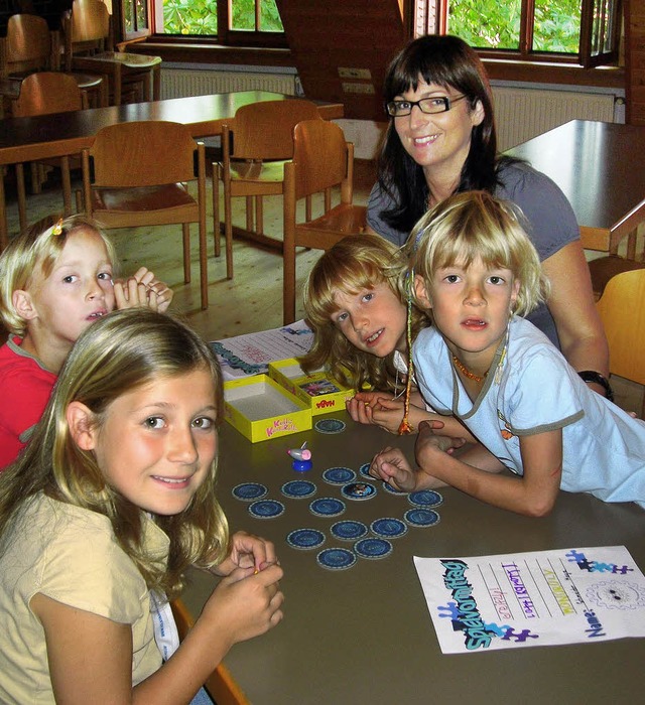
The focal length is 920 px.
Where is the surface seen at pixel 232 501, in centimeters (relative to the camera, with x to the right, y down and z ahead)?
(-13, 22, 135)

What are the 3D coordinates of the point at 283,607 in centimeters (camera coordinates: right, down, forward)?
(-5, 31, 110)

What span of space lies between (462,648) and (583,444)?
470mm

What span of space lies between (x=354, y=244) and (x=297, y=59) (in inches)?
201

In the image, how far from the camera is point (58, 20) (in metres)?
6.92

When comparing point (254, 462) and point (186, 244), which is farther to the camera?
point (186, 244)

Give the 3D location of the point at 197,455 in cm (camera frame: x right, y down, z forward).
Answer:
(-15, 12, 109)

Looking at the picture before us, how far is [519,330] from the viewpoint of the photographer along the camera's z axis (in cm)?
138

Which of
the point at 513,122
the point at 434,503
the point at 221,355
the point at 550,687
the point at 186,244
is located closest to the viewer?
the point at 550,687

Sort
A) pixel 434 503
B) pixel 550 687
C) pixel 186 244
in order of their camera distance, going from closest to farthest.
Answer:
1. pixel 550 687
2. pixel 434 503
3. pixel 186 244

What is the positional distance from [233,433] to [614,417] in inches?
24.6

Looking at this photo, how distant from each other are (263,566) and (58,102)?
170 inches

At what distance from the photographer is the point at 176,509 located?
1112 millimetres

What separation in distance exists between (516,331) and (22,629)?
0.80m

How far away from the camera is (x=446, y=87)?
1.94 m

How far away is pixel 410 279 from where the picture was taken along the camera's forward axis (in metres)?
1.49

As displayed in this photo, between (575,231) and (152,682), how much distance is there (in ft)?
4.21

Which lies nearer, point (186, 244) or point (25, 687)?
point (25, 687)

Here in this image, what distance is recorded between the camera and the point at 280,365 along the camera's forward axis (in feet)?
5.76

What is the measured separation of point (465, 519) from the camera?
4.24ft

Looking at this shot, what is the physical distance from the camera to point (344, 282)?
1.83m

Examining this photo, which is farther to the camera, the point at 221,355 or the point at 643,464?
the point at 221,355

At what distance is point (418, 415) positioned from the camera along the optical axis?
1.61 m
